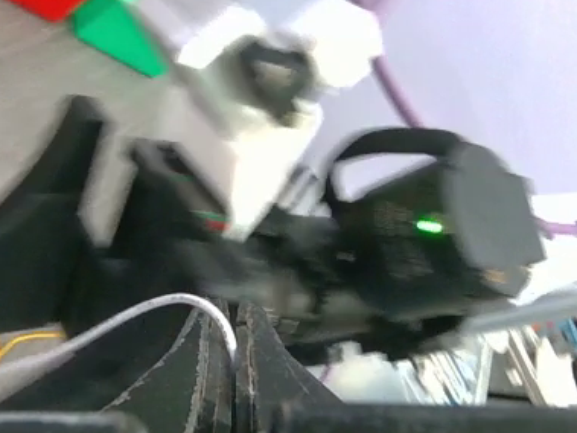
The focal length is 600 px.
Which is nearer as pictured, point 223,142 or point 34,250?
point 223,142

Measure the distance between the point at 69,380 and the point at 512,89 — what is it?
0.649m

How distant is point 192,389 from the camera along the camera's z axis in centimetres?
8.4

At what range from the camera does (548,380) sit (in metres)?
1.370

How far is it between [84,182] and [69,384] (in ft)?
0.263

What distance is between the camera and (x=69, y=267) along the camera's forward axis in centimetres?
23.1

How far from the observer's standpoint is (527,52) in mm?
676

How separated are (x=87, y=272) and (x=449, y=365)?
0.923 metres

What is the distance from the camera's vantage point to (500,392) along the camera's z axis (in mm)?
1406

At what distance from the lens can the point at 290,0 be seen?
28.78 inches

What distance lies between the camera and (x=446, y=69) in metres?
0.713

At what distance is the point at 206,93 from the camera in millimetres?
172

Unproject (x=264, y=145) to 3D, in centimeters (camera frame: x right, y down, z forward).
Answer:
(-0.8, -2.2, 18.9)

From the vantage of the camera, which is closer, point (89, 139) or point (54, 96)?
point (89, 139)

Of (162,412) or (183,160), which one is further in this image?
(183,160)

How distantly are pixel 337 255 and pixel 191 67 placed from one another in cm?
9.9

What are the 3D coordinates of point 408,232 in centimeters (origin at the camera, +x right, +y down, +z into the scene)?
(4.0, 0.6, 20.6)

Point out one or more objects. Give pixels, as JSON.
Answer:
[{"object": "white cable", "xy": [124, 319]}]
